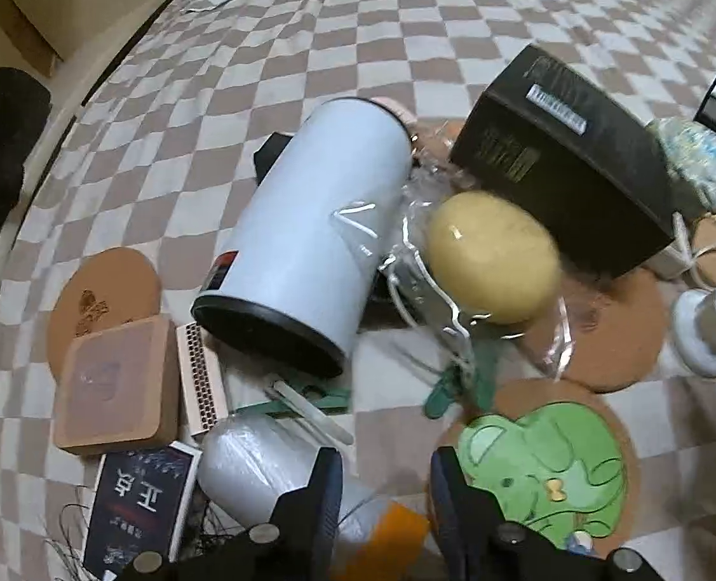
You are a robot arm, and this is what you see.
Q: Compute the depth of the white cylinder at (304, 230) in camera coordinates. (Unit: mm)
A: 143 millimeters.
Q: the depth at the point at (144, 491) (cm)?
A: Maybe 14.0 centimeters.
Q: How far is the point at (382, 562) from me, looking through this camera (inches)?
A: Roughly 3.7 inches.
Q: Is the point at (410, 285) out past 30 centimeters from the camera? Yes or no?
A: No
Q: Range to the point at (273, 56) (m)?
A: 0.302 meters from the camera.
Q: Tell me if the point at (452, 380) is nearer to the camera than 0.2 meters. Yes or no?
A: Yes
